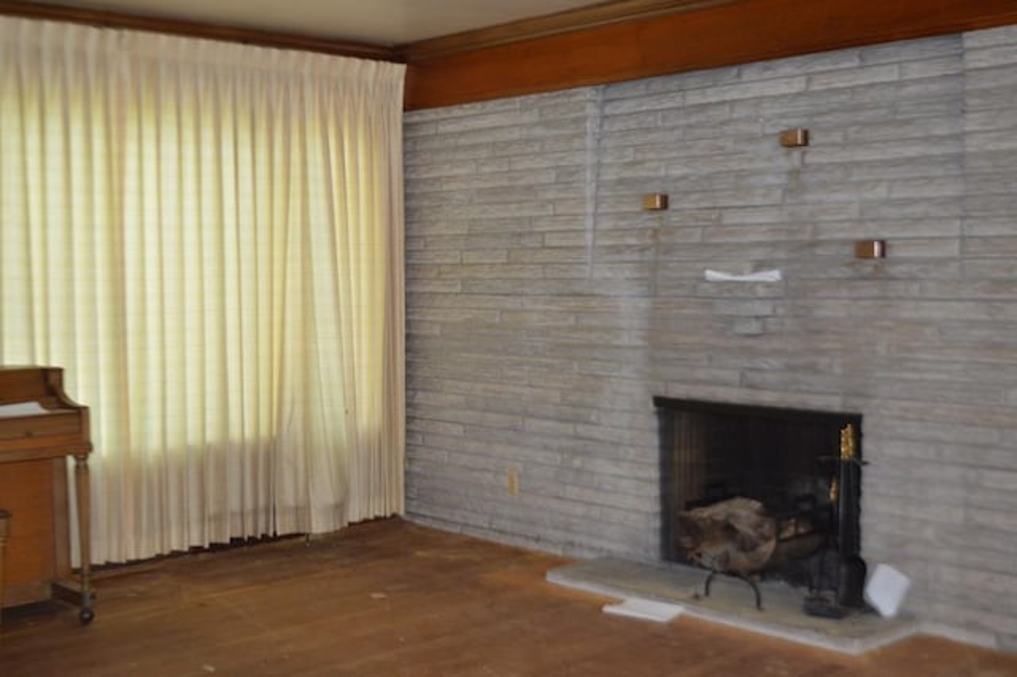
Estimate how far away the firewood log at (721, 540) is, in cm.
465.6
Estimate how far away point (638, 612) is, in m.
4.64
